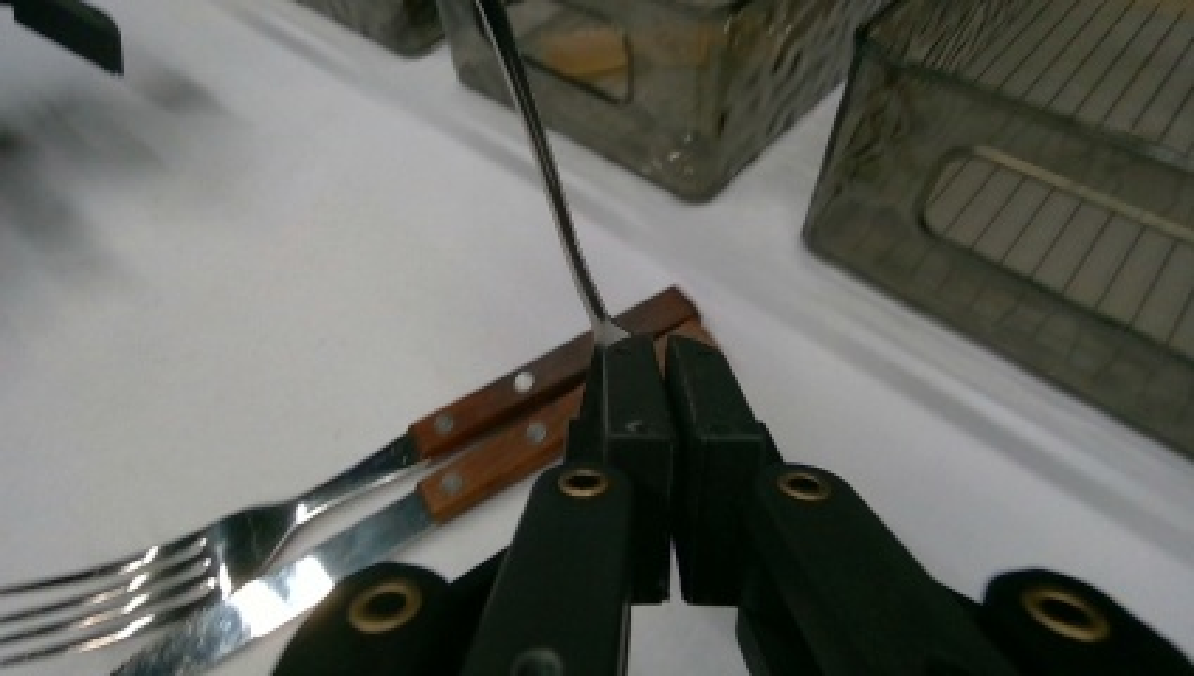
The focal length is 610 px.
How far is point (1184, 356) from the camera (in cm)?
15.2
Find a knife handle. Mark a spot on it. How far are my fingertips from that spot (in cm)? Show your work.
Where the fingertips would meet: at (645, 374), depth ≈ 11.2 cm
Knife handle: at (525, 443), depth ≈ 17.4 cm
Forward = object depth - fingertip depth = 17.4 - 11.2 = 6.2 cm
Right of the fingertips ≈ -2.9 cm
Down from the fingertips ≈ 2.3 cm
Total distance = √(forward² + right² + down²) = √(6.2² + (-2.9)² + 2.3²) = 7.2 cm
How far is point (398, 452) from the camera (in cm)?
18.0
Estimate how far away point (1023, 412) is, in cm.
18.0
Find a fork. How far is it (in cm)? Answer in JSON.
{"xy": [94, 606], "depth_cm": 16.7}
